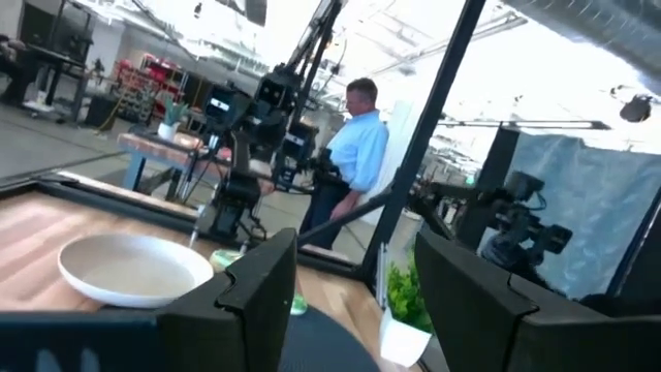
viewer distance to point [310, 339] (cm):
55
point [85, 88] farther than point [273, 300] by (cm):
414
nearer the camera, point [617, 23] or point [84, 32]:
point [617, 23]
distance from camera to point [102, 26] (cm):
420
